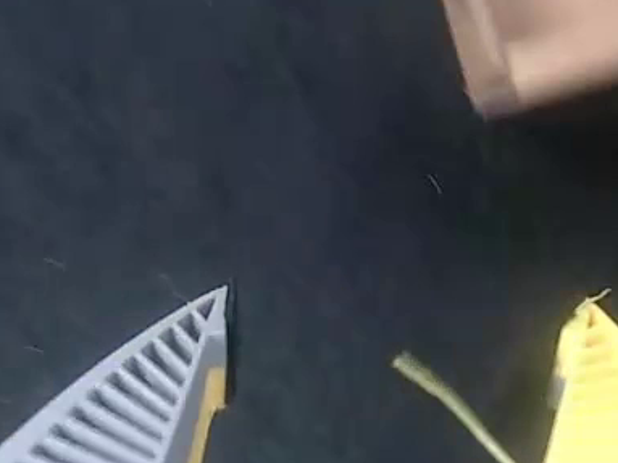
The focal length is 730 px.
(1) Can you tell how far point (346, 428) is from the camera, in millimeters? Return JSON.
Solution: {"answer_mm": 179}
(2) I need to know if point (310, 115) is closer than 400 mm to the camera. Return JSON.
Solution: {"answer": true}
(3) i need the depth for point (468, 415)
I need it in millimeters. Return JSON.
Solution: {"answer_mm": 176}
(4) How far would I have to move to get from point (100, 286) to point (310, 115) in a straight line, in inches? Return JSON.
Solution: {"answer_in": 2.6}
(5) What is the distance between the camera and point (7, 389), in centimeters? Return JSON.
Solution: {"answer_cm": 18.7}
